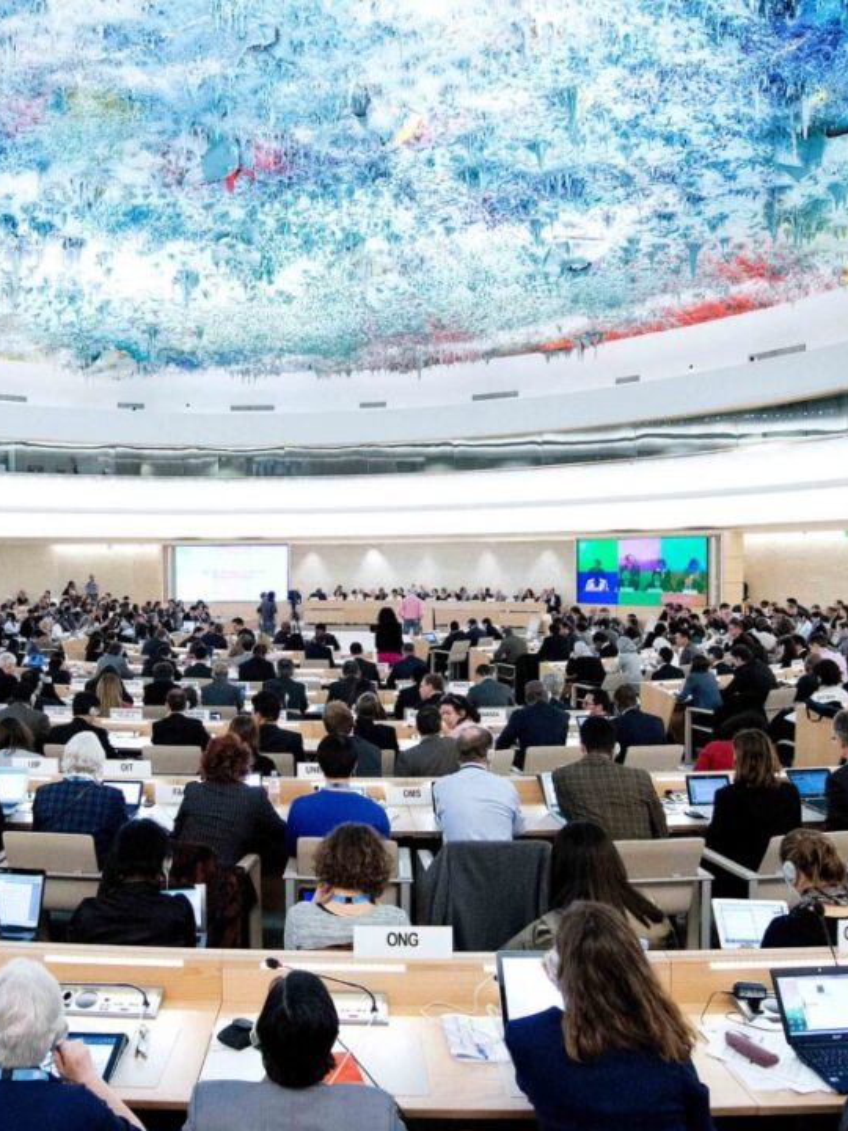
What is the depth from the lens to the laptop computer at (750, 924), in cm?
388.3
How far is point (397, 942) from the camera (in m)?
3.457
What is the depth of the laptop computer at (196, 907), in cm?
416.8
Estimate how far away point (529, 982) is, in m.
2.967
